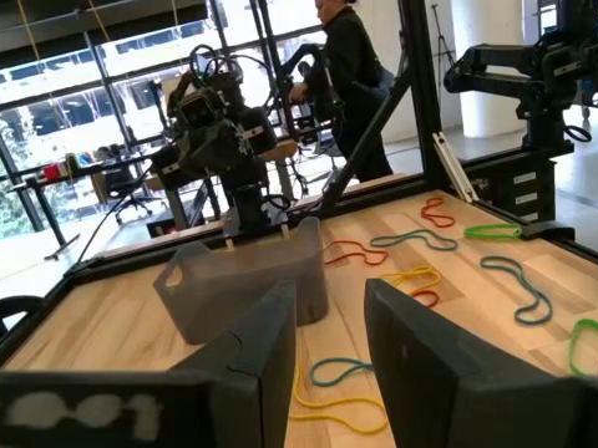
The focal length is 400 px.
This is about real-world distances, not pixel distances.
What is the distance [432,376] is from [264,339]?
29 millimetres

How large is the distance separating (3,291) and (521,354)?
4447mm

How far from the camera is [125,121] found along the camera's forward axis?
4073 millimetres

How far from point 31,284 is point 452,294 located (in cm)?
417.6

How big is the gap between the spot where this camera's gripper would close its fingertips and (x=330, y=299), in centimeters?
39.0

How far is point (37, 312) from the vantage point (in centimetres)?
64.2

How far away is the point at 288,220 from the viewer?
77.9 cm

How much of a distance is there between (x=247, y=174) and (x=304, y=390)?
0.453 meters

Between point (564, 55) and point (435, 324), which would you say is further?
point (564, 55)

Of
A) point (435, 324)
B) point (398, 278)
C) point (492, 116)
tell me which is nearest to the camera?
point (435, 324)

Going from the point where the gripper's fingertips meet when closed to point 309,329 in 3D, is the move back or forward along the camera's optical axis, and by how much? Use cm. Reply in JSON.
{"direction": "forward", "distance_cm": 33.5}

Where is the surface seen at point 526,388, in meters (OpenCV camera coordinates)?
(0.026, 0.019, 0.045)

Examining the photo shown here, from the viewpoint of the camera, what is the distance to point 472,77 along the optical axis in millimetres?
761

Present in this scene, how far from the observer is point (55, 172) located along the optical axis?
4185 mm

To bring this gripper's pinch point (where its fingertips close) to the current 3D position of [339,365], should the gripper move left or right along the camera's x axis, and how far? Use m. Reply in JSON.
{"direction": "right", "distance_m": 0.028}

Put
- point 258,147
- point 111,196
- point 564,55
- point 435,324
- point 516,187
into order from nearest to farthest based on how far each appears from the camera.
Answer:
1. point 435,324
2. point 258,147
3. point 564,55
4. point 516,187
5. point 111,196

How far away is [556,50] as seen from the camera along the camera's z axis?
0.642 meters

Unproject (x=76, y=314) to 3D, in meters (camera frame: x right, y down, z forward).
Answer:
(-0.353, 0.143, 0.633)

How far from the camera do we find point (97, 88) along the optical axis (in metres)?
3.998

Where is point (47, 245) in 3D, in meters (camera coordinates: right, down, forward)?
(-2.815, 0.244, 4.469)

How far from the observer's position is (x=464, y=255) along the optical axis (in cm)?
51.2

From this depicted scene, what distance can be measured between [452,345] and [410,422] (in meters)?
0.019

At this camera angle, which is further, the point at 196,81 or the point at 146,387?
the point at 196,81

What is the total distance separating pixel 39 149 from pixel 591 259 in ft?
15.809

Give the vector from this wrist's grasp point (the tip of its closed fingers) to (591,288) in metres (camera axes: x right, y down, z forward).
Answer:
(0.275, 0.042, 0.281)

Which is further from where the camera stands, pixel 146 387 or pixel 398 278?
pixel 398 278

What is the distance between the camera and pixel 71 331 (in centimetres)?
57.9
